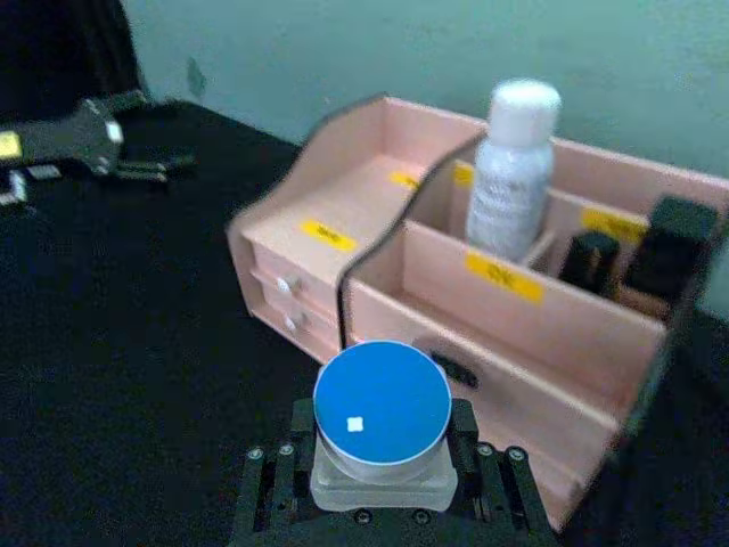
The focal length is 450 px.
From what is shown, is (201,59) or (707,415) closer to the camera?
(707,415)

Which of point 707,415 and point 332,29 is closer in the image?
point 707,415

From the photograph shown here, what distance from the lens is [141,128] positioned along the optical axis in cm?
74.7

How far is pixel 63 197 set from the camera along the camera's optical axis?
57.7cm

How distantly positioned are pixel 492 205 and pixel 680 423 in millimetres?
197

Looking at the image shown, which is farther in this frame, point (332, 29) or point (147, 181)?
point (332, 29)

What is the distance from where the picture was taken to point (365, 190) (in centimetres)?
38.1

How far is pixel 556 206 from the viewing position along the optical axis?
0.944 ft

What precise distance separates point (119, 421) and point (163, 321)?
9.7 centimetres

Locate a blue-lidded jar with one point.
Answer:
(383, 407)

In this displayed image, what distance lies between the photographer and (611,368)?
9.80 inches

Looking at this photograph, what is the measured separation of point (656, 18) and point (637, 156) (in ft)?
0.325

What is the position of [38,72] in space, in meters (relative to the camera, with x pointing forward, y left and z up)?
(0.832, 0.605, 0.377)

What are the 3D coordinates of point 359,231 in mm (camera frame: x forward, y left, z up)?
(333, 2, 31)

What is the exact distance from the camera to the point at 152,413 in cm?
31.8

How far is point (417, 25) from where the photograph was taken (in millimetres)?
443

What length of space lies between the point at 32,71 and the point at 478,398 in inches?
39.14

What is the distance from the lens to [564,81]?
0.373 m
